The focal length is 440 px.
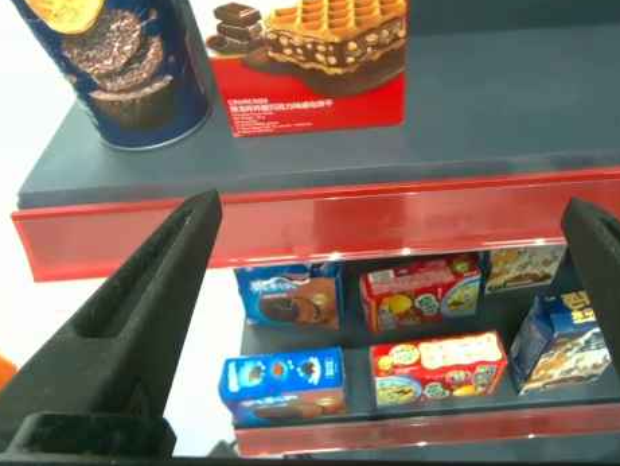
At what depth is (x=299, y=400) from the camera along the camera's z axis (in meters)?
0.457

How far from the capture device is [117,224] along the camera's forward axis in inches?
8.90

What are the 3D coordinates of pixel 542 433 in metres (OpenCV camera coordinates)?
(0.275, 0.237, 0.490)

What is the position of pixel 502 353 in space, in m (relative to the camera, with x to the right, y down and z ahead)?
(0.203, 0.127, 0.444)

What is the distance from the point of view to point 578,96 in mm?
241

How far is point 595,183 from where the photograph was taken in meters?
0.210

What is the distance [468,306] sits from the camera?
53.7cm

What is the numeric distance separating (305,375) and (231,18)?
355 millimetres

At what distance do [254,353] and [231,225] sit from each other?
1.200 ft

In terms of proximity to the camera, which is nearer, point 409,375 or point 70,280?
point 70,280

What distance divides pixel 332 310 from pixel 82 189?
366 mm

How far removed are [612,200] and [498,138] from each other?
0.219 ft

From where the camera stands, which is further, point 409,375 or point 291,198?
point 409,375

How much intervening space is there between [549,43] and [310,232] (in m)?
0.215

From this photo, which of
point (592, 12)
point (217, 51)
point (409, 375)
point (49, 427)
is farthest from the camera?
point (409, 375)

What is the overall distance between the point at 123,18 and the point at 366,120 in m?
0.121

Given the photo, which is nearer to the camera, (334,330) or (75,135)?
(75,135)

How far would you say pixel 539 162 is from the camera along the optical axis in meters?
0.212

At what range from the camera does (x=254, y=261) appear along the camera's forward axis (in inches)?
9.01

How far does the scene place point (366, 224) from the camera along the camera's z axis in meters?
0.219

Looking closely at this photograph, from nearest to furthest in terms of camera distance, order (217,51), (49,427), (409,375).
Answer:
(49,427) < (217,51) < (409,375)

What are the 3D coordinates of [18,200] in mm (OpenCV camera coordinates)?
(-141, -16, 228)

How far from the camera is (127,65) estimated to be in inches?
8.33
